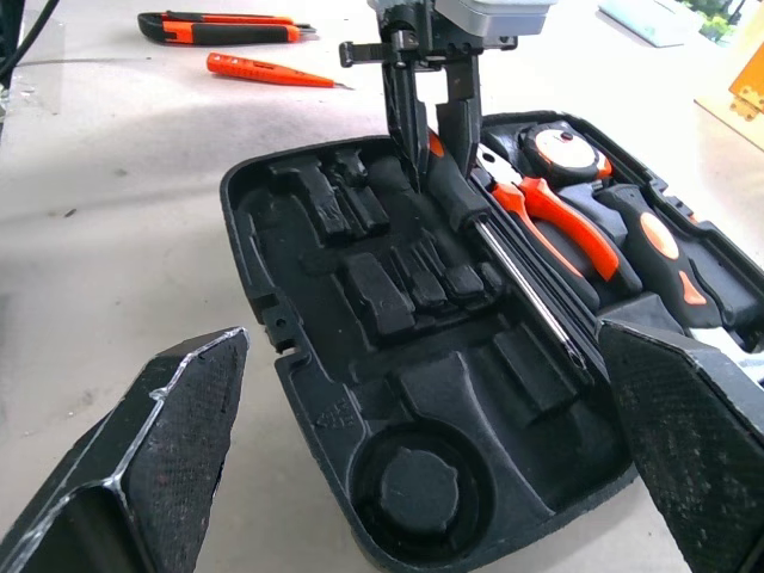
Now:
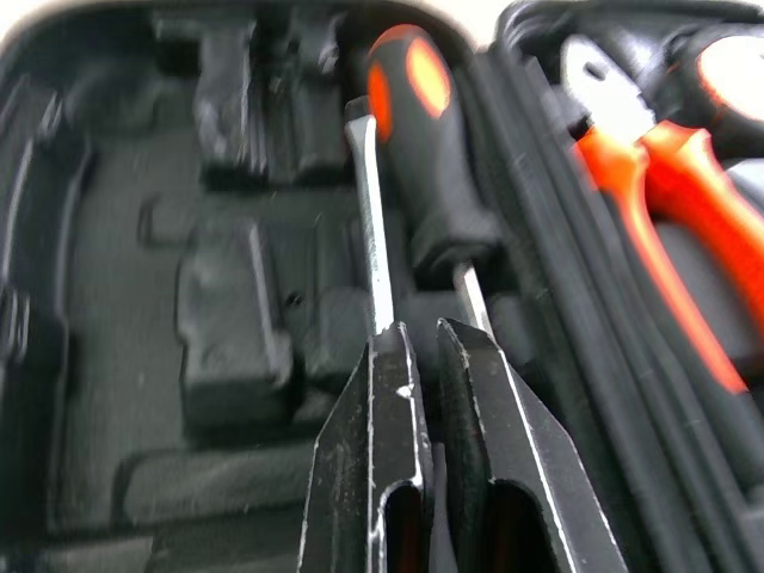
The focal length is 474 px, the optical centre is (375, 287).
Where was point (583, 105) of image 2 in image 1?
[487, 175]
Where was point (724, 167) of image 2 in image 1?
[555, 192]
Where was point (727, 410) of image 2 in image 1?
[579, 284]
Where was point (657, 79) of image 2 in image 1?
[516, 157]
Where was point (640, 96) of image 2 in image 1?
[512, 167]
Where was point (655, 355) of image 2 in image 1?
[548, 269]
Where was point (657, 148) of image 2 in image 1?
[525, 189]
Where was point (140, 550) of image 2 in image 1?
[377, 389]
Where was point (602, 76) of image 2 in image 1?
[492, 160]
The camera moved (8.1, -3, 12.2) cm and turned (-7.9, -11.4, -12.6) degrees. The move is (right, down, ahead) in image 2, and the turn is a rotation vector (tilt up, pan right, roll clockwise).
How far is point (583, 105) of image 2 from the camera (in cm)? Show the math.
In image 1: (487, 175)
Lens distortion: small
With the camera's turn undone = (487, 175) rotated by (7.9, 11.4, 12.6) degrees = (633, 134)
Disparity in x = 633 - 583 = 50 px
Pixels from centre = 633 - 375 = 258 px
Depth = (focal length * move right - pixels from centre * move ahead) / disparity = (474 * 8.1 - 258 * 12.2) / 50 = (3839.4 - 3147.6) / 50 = 691.8 / 50 = 13.8 cm
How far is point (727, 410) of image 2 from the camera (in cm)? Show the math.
In image 1: (579, 284)
Lens distortion: small
With the camera's turn undone = (579, 284) rotated by (7.9, 11.4, 12.6) degrees = (706, 276)
Disparity in y = 276 - 410 = -134 px
Pixels from centre = 276 - 287 = -11 px
Depth = (focal length * move down - pixels from centre * move ahead) / disparity = (474 * (-3) - (-11) * 12.2) / (-134) = (-1422 - (-134.2)) / (-134) = -1287.8 / (-134) = 9.6 cm
